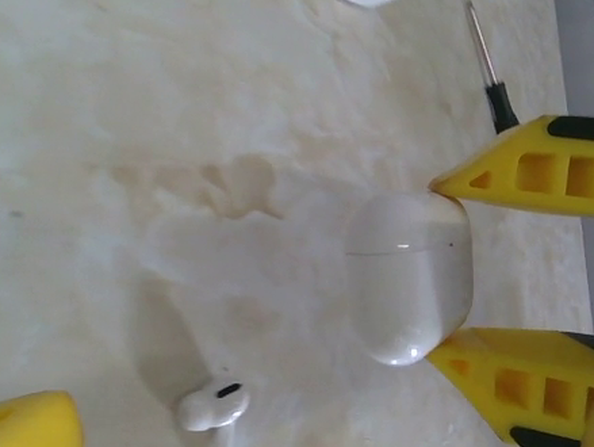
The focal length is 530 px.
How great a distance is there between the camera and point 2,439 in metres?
0.077

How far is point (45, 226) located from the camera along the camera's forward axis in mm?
154

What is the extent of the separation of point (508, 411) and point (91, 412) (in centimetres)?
11.9

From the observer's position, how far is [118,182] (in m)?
0.173

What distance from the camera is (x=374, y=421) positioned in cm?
26.2

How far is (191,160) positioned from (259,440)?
109 millimetres

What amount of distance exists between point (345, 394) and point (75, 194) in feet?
0.499

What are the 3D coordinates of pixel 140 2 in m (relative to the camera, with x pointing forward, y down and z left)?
(0.188, -0.077, 0.054)

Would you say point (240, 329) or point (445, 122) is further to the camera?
point (445, 122)

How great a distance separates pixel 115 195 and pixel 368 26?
197 millimetres

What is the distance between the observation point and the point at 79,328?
0.157 m

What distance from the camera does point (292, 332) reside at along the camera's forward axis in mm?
226

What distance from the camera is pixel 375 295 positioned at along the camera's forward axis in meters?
0.126

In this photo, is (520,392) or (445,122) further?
(445,122)

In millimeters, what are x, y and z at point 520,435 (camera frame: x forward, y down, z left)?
(144, 59, -62)

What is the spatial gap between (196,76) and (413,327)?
128 millimetres

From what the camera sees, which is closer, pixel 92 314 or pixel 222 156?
pixel 92 314

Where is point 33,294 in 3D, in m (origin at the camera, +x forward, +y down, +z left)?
(0.149, 0.019, 0.072)

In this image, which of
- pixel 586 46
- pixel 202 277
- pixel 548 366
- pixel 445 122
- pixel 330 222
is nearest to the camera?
pixel 548 366

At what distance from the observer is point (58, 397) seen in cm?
9.2

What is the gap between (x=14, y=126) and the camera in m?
0.151

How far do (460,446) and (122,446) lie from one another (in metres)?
0.240

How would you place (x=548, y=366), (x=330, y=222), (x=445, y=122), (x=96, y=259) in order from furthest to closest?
(x=445, y=122), (x=330, y=222), (x=96, y=259), (x=548, y=366)
